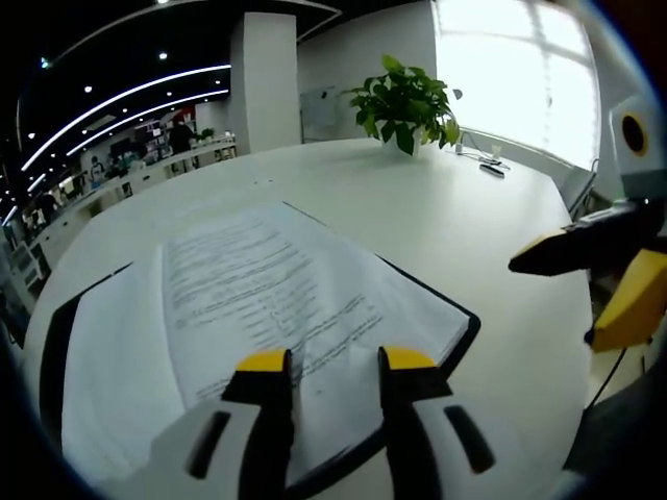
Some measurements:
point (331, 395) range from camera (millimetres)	95
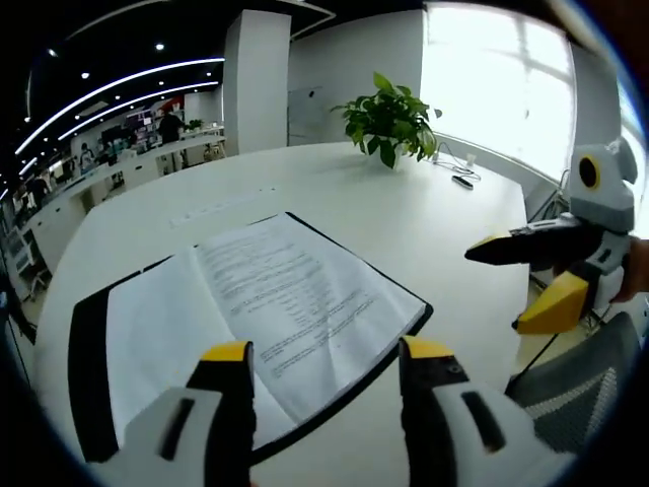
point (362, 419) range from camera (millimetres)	130
